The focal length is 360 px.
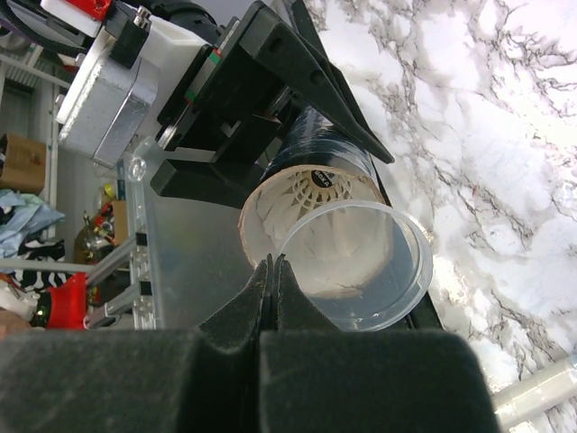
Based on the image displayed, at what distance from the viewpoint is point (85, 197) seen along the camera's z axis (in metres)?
2.42

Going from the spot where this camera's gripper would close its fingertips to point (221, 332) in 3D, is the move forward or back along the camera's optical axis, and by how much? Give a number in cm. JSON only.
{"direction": "back", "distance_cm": 7.4}

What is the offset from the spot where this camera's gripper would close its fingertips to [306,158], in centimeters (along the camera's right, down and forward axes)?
(1.3, -4.7, 1.1)

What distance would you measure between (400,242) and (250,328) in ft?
0.38

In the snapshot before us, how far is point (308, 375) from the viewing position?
31 mm

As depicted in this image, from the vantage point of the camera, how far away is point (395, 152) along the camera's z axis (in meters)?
0.45

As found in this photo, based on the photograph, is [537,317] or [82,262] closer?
[537,317]

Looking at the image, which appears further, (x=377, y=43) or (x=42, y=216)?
(x=42, y=216)

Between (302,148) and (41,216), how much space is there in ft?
6.77

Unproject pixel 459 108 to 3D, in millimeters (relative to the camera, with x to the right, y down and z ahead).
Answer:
(197, -128, 411)

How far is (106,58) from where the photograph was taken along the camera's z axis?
0.13 meters

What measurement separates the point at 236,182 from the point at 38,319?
0.90 meters

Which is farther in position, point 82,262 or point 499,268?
point 82,262

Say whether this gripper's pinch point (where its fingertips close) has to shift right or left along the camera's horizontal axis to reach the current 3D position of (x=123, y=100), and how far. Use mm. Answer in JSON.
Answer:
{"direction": "left", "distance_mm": 58}

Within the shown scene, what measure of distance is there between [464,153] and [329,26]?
32.1cm

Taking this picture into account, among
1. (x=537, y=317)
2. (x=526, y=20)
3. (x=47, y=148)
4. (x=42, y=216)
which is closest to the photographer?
(x=537, y=317)

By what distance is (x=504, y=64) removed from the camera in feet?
1.27

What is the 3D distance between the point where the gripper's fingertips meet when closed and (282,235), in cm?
3.3

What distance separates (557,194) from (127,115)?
37.6 centimetres

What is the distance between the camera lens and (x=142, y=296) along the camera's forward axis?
73.5 cm

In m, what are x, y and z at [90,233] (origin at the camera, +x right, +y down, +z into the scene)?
(-1.140, 0.084, 1.999)

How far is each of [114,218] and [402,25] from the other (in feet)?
6.00

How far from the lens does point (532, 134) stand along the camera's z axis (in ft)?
1.17

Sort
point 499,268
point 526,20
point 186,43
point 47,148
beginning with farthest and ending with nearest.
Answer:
point 47,148 > point 526,20 > point 499,268 > point 186,43

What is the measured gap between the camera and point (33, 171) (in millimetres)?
1965

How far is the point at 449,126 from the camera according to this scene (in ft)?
1.36

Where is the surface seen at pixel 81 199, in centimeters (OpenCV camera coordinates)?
(-142.2, -12.6, 238.3)
